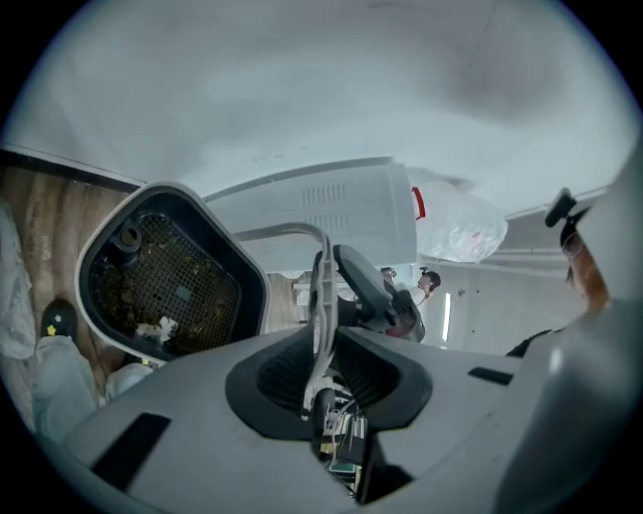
Camera-to-spot at [359, 384] range?
=> About 8.2 cm
How much distance separates the camera from the spot at [330, 283]?
=> About 11.7 cm
Depth difference? the spot at [338, 120] vs. the spot at [351, 276].
=> About 8.3 cm
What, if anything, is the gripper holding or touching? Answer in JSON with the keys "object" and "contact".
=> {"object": "dark container with a light rim and scraps inside", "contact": "appears close to the gripper, but a grip is not clearly visible"}
Depth of the point near [319, 285] from the viewer?
=> About 11.5 cm
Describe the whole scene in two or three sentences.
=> A wide fisheye view looks past a grey gripper body with exposed wiring toward a dark, light-rimmed container with a mesh-like bottom holding scraps and a crumpled white piece. Behind it are a pale plastic box-like object, a clear plastic bag and a wood-look floor. Parts of people are visible at the left and right, and another person is in the background.
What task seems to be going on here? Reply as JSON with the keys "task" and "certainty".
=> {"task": "handling or emptying a container with scraps in it", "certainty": "low"}
